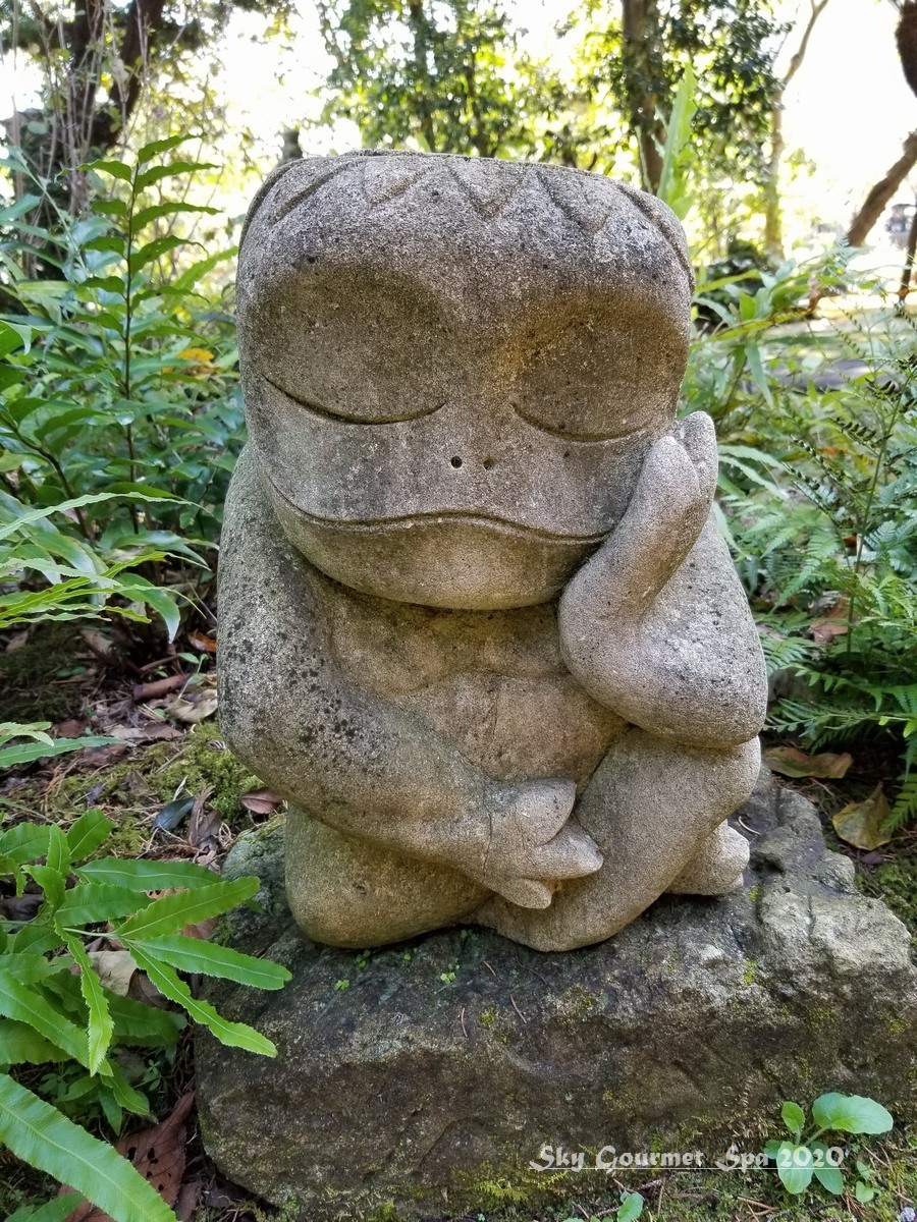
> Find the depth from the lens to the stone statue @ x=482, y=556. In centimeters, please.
70.1 cm
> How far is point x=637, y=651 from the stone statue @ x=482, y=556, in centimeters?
11.5 cm
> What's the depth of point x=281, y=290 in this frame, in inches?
26.0 in
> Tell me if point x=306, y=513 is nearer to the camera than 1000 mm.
Yep
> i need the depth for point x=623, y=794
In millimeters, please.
787 mm
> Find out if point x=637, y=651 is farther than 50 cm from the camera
Yep
